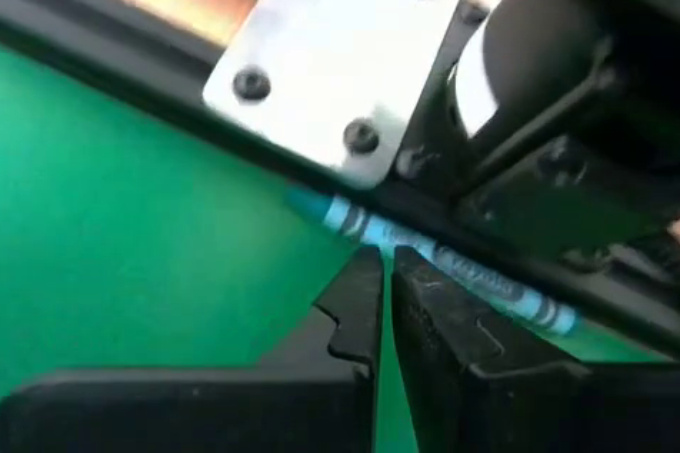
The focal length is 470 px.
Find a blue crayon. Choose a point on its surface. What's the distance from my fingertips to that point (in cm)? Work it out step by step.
Where the fingertips would meet: at (393, 274), depth ≈ 10.9 cm
Blue crayon: at (467, 270), depth ≈ 12.1 cm
Ahead = object depth − fingertip depth = 12.1 − 10.9 = 1.2 cm
Right of the fingertips ≈ 2.1 cm
Down from the fingertips ≈ 0.1 cm
Distance = √(ahead² + right² + down²) = √(1.2² + 2.1² + 0.1²) = 2.4 cm
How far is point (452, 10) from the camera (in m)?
0.114
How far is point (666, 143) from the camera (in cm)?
7.4
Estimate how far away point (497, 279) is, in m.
0.122
